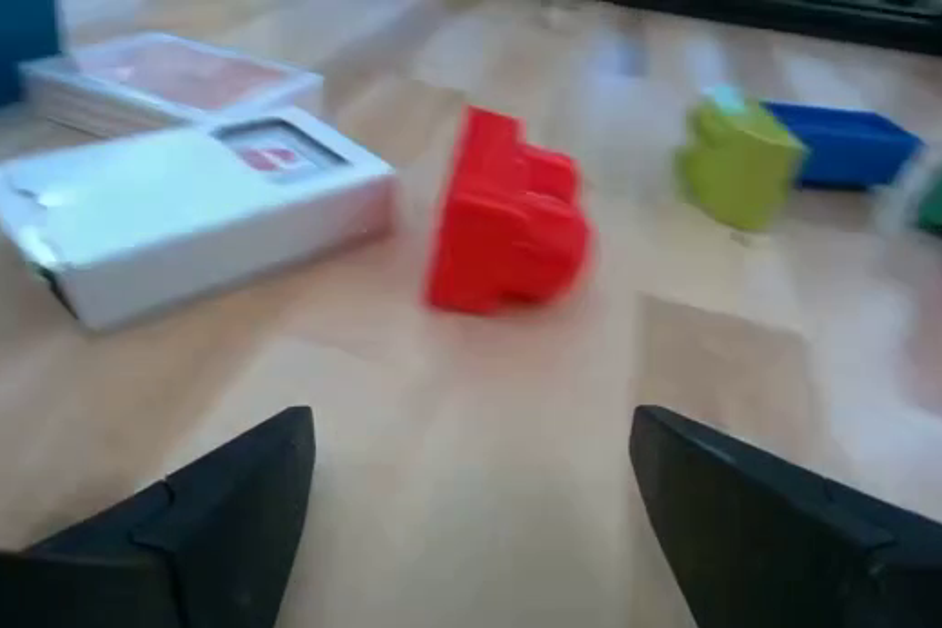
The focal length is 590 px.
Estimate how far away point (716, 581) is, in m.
0.082
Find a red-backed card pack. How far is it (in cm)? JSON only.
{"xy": [173, 82], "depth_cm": 21.6}
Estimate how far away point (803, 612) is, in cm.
6.6
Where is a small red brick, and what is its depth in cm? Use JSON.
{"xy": [507, 216], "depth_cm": 13.9}
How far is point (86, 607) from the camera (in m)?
0.045
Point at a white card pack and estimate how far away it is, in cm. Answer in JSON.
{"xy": [191, 202], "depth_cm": 15.0}
